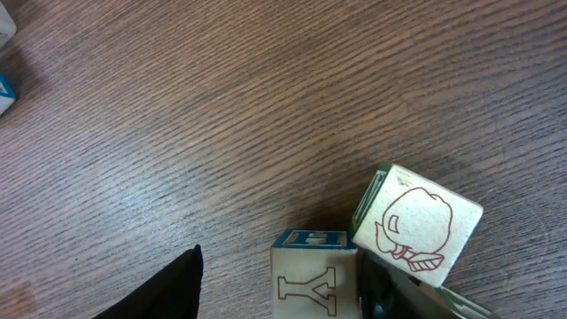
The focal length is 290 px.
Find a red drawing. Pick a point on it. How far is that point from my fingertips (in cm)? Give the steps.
Where the fingertips would meet: at (280, 264), depth ≈ 9.5 cm
Red drawing: at (412, 236), depth ≈ 9.0 cm
Ahead = object depth − fingertip depth = 9.0 − 9.5 = -0.5 cm
Right of the fingertips ≈ 4.1 cm
Down from the fingertips ≈ -1.1 cm
Distance = √(ahead² + right² + down²) = √((-0.5)² + 4.1² + (-1.1)²) = 4.3 cm
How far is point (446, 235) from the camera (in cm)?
8.8
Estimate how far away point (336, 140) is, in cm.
12.4
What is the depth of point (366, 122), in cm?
12.2
